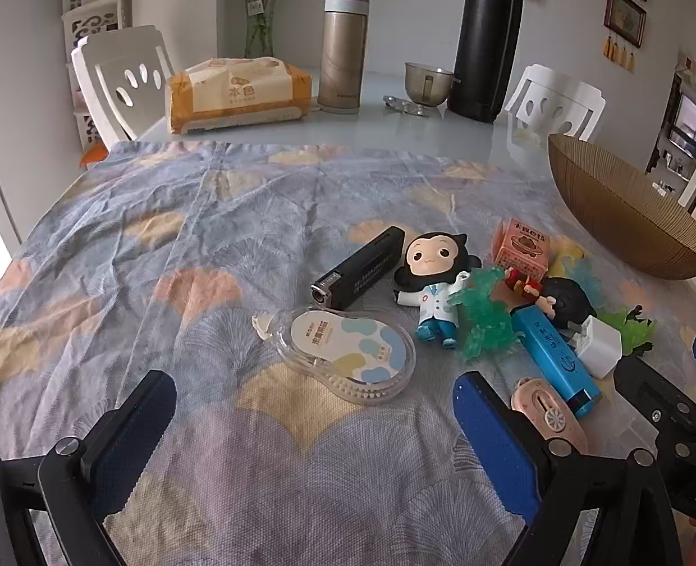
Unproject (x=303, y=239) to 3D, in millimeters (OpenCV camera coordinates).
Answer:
(-31, -30, 236)

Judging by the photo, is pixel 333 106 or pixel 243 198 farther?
pixel 333 106

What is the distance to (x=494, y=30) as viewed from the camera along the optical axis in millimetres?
471

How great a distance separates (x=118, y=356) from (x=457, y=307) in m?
0.18

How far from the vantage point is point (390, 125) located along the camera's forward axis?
475 millimetres

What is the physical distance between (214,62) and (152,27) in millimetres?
413

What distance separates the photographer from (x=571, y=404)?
0.509 ft

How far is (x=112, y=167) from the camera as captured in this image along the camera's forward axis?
0.953 feet

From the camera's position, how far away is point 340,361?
15.2 centimetres

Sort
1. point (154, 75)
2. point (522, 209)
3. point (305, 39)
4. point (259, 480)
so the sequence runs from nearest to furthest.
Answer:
point (259, 480) → point (522, 209) → point (154, 75) → point (305, 39)

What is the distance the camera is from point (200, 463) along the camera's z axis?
11.7 centimetres

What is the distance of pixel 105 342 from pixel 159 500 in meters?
0.09

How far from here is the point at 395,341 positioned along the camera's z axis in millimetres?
164

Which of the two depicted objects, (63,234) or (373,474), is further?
(63,234)

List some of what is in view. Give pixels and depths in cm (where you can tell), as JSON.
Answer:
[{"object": "gold flask", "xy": [343, 53], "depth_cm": 43.6}, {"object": "tissue pack", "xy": [239, 95], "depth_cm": 37.7}, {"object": "black thermos", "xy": [486, 30], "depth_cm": 47.9}, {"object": "black stick", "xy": [360, 269], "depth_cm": 19.2}, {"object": "clear correction-tape dispenser", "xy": [349, 353]}, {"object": "patterned tablecloth", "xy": [147, 266], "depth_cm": 19.5}]

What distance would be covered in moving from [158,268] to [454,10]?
3.608 ft

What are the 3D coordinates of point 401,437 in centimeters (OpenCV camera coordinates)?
(2.5, 6.9, 14.3)

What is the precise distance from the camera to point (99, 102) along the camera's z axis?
397 millimetres
